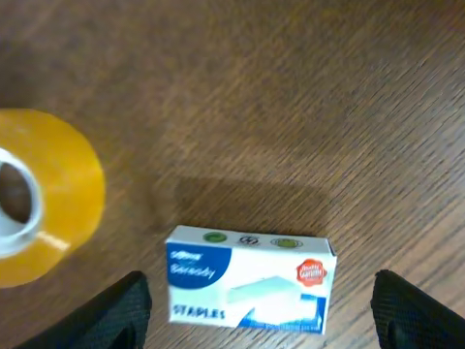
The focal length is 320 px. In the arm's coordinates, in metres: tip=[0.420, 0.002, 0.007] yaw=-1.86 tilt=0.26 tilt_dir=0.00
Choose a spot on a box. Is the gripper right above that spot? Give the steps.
Box: pixel (250, 280)
Spot straight below the gripper: (262, 284)
Gap right in the image: about -0.003 m
Gap up in the image: about 0.001 m
Image right, in the arm's axes = (cos(yaw), sin(yaw)) = (cos(-1.86), sin(-1.86)) = (-0.285, -0.958)
Image up, in the arm's axes = (-sin(yaw), cos(yaw)) = (0.958, -0.285)
Move = gap right * image right + gap up * image up = -0.003 * (-0.285, -0.958) + 0.001 * (0.958, -0.285) = (0.002, 0.003) m
Target = tip + move = (0.420, 0.002) + (0.002, 0.003) = (0.422, 0.005) m
Distance to move = sqrt(0.002^2 + 0.003^2) = 0.004 m
Lined up (within 0.02 m)? 0.004 < 0.02, so yes
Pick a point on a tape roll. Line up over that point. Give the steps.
Tape roll: pixel (9, 250)
Spot straight below the gripper: (262, 284)
Gap right in the image: about -0.079 m
Gap up in the image: about 0.009 m
Image right, in the arm's axes = (cos(yaw), sin(yaw)) = (cos(-1.86), sin(-1.86)) = (-0.285, -0.958)
Image up, in the arm's axes = (-sin(yaw), cos(yaw)) = (0.958, -0.285)
Move = gap right * image right + gap up * image up = -0.079 * (-0.285, -0.958) + 0.009 * (0.958, -0.285) = (0.031, 0.073) m
Target = tip + move = (0.420, 0.002) + (0.031, 0.073) = (0.451, 0.075) m
Distance to move = sqrt(0.031^2 + 0.073^2) = 0.079 m
Lined up before the move (within 0.02 m)? 0.079 >= 0.02, so no
